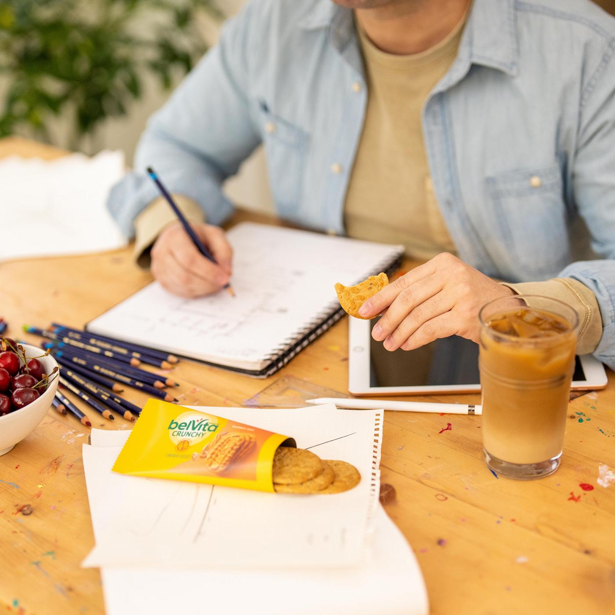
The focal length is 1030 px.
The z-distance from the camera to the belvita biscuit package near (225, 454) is 0.758 m.
